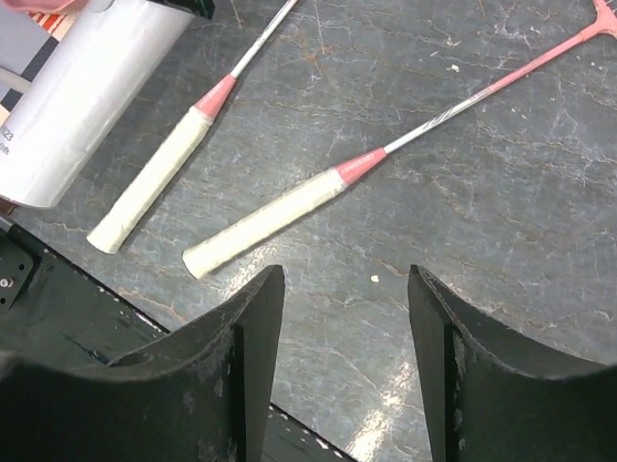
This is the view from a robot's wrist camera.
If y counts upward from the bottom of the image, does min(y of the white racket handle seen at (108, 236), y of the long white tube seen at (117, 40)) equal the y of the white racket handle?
yes
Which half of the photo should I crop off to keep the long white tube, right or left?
right
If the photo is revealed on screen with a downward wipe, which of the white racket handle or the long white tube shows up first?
the long white tube
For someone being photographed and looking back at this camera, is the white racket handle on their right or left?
right
